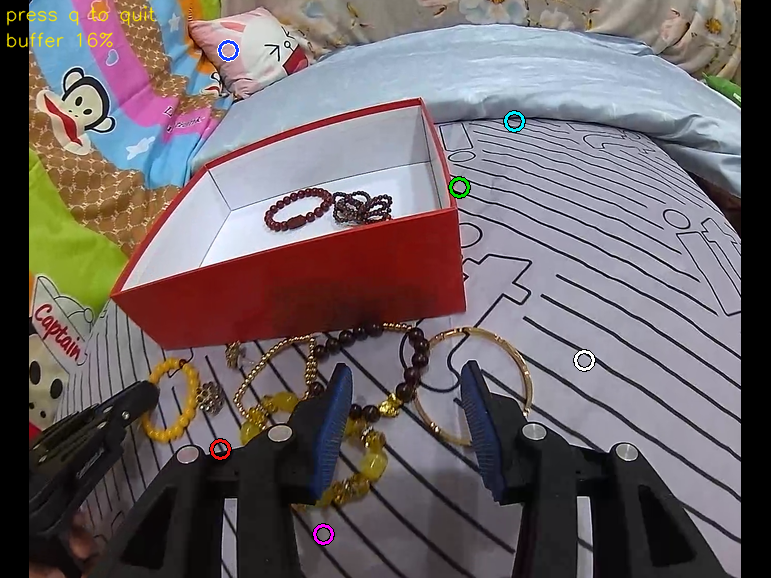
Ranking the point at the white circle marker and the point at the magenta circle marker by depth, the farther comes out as the point at the white circle marker.
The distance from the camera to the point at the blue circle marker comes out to 665 mm.
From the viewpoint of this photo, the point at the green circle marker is 248 mm away.
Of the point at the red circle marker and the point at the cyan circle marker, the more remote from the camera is the point at the cyan circle marker.
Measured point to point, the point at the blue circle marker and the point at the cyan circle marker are 874 mm apart.
